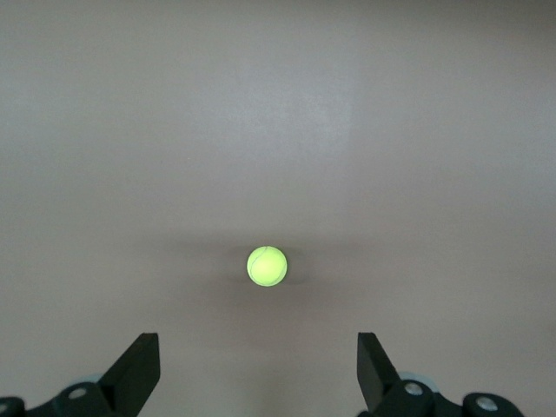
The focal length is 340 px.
Grasp planning: width of the yellow-green tennis ball at (x=267, y=264)? roughly 6.3 centimeters
